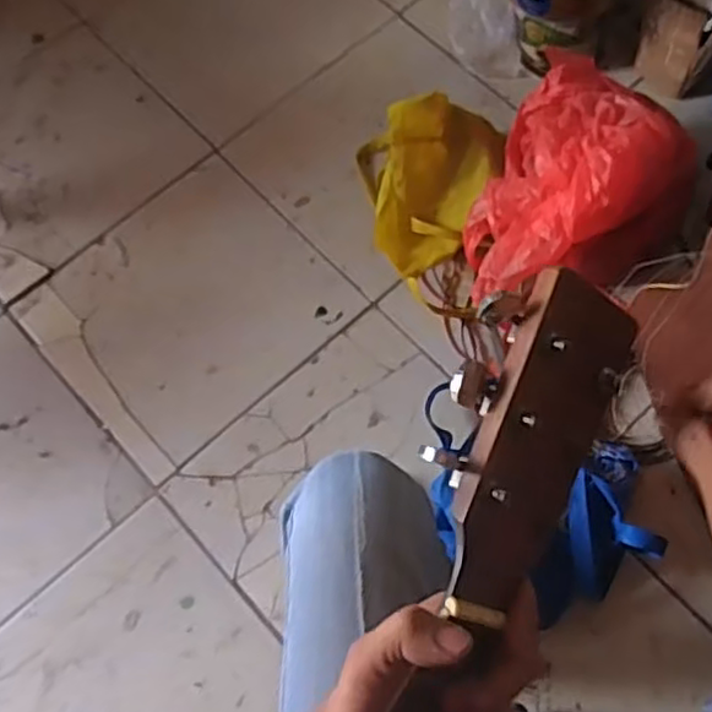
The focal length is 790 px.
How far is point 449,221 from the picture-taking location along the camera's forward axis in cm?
113.4

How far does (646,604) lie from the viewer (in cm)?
93.6

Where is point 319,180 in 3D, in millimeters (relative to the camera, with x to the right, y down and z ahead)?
(-43, -273, 1304)

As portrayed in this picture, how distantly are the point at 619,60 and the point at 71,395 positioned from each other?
39.67 inches

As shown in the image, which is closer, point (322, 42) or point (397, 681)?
point (397, 681)

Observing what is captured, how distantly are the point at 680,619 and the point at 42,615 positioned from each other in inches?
32.95

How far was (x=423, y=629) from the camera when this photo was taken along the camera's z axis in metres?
0.36

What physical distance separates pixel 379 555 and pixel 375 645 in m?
0.18

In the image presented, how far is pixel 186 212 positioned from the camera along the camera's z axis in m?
1.34

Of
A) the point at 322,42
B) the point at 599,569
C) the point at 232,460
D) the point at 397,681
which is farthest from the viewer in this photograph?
the point at 322,42

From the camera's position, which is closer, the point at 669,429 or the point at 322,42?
the point at 669,429

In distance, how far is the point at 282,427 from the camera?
1149 millimetres

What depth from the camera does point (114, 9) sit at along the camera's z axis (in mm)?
1545

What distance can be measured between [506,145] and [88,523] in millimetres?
783

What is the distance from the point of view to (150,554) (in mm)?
1117

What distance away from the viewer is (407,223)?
112.8 cm

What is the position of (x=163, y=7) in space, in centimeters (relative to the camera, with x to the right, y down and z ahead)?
(-31.6, -60.9, 153.3)

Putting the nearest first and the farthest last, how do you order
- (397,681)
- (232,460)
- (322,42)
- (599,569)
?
(397,681), (599,569), (232,460), (322,42)

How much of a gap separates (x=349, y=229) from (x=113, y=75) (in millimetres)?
533

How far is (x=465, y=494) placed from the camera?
379mm

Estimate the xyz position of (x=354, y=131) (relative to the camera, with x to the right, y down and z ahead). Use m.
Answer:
(0.013, -0.358, 1.325)

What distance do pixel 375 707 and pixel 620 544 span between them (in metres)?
0.63

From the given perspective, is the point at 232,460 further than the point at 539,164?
Yes
